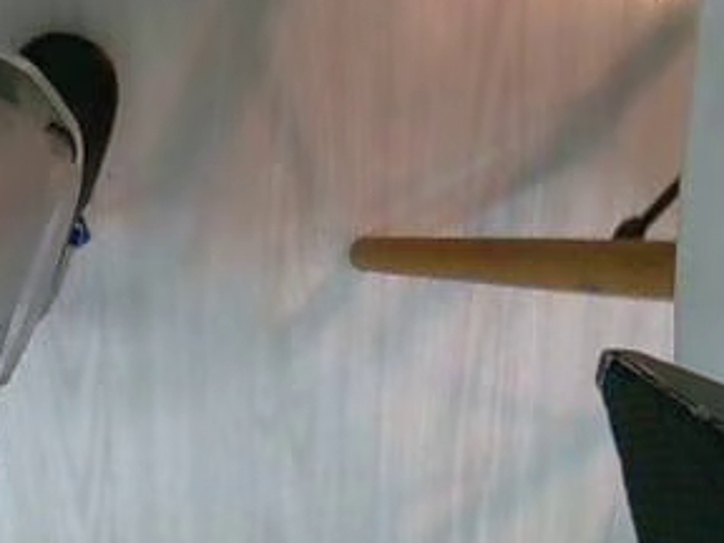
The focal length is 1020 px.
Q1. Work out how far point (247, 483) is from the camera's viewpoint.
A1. 0.685 m

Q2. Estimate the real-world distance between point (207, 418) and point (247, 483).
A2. 0.057 m

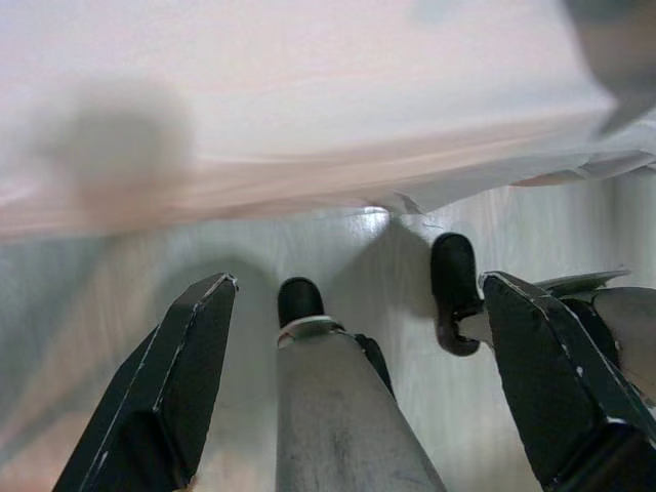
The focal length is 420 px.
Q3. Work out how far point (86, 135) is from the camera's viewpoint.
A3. 0.180 m

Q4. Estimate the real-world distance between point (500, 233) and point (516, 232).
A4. 0.024 m

